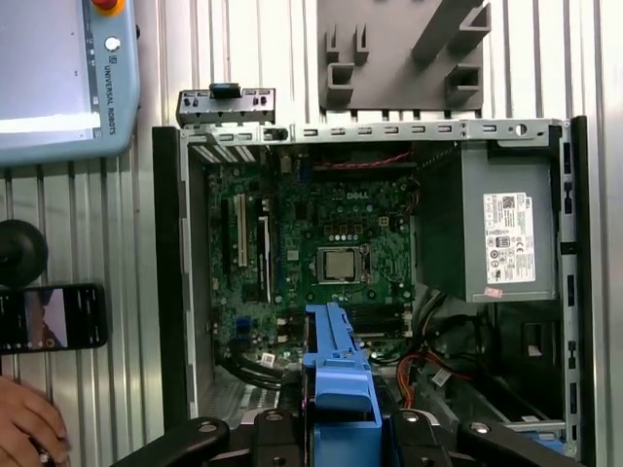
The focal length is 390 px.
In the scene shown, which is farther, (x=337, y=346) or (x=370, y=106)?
(x=370, y=106)

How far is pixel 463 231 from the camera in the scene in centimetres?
33.1

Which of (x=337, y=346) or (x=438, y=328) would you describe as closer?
(x=337, y=346)

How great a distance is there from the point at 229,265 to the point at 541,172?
338mm

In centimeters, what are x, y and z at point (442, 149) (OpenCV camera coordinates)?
(12.4, -8.5, 36.5)

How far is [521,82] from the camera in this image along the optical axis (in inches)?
19.23

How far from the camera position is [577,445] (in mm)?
327

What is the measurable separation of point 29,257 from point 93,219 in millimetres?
89

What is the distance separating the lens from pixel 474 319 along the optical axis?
479 millimetres

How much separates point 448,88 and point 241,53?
0.857 ft

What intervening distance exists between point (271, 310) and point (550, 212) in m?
0.310

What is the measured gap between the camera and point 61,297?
0.465 m

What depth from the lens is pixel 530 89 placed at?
0.489 m

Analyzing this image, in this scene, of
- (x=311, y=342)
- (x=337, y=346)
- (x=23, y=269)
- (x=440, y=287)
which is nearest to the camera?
(x=337, y=346)

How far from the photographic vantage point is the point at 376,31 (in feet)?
1.562

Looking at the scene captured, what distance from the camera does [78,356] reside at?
1.573 feet

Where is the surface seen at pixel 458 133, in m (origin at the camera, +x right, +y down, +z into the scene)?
(0.120, -0.086, 0.314)

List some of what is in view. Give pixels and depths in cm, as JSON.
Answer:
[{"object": "phone", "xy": [54, 316], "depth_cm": 46.5}]
